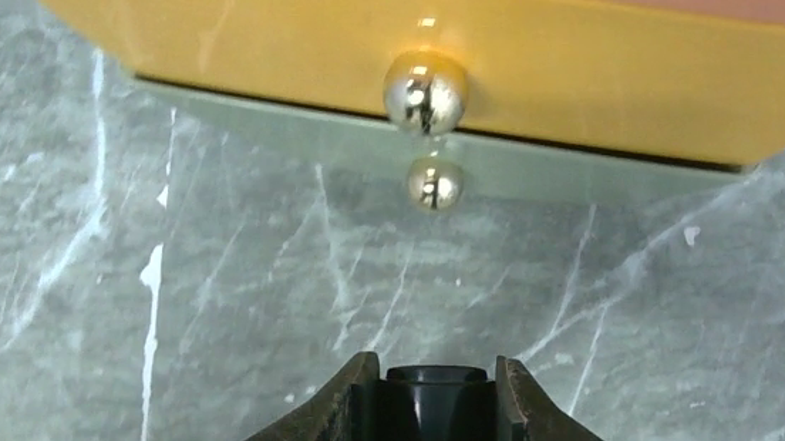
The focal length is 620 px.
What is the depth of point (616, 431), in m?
0.293
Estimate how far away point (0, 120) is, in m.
0.306
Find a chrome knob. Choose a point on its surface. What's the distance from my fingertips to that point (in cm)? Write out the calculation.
Where the fingertips would meet: pixel (440, 376), depth: about 14.9 cm
Chrome knob: pixel (425, 77), depth: about 15.8 cm
Forward = object depth - fingertip depth = 15.8 - 14.9 = 0.9 cm
Right of the fingertips: about -0.4 cm
Down from the fingertips: about -7.5 cm
Total distance = sqrt(forward^2 + right^2 + down^2) = sqrt(0.9^2 + (-0.4)^2 + (-7.5)^2) = 7.6 cm
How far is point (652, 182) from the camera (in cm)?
22.6
